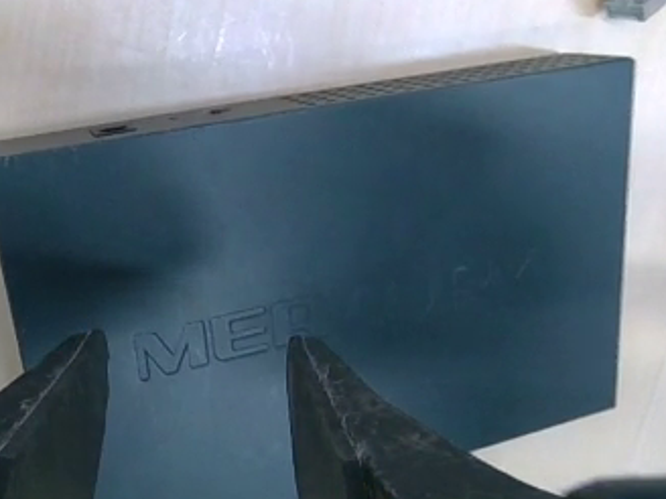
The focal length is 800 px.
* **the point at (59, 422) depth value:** 11 centimetres
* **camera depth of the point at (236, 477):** 19 centimetres
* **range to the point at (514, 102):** 20 centimetres
